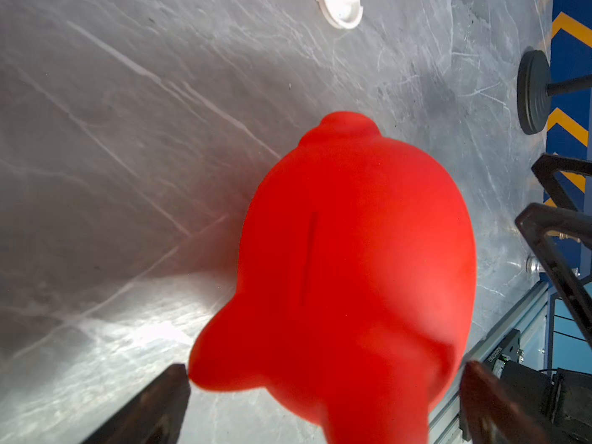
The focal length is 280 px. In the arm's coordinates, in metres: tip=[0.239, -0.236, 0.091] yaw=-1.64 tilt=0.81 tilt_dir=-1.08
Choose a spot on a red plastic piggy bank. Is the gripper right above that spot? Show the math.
Red plastic piggy bank: at (351, 184)
Where the gripper would land: (327, 378)
Offset right in the picture ≈ 0.006 m
Offset up in the picture ≈ 0.061 m
Picture right, in the arm's axes = (cos(yaw), sin(yaw)) = (cos(-1.64), sin(-1.64)) = (-0.069, -0.998)
Picture up, in the arm's axes = (-sin(yaw), cos(yaw)) = (0.998, -0.069)
Move = offset right · picture right + offset up · picture up = 0.006 · (-0.069, -0.998) + 0.061 · (0.998, -0.069) = (0.060, -0.010) m
Goal = tip + move = (0.239, -0.236) + (0.060, -0.010) = (0.299, -0.246) m
Length of the move = √(0.060² + (-0.010)²) = 0.061 m
Lined up (within 0.02 m)? 0.061 ≥ 0.02, so no
